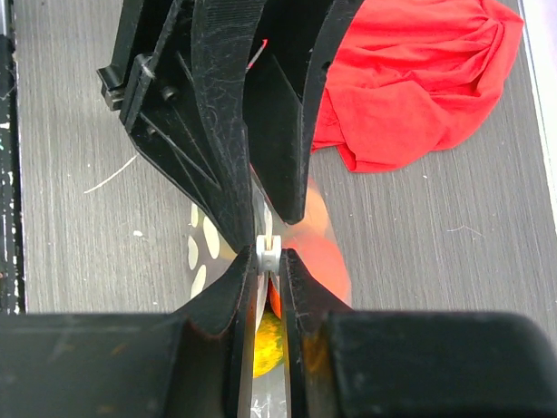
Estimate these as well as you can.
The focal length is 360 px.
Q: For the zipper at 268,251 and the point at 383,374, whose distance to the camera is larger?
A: It's the zipper at 268,251.
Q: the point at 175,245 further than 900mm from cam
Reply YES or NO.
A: NO
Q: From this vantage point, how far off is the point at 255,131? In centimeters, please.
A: It's roughly 18.2cm from the lens.
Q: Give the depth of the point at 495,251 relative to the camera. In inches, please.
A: The depth is 19.8in.
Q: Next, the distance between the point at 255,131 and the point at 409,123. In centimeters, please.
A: 33.8cm
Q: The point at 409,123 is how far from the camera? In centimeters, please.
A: 45.9cm.
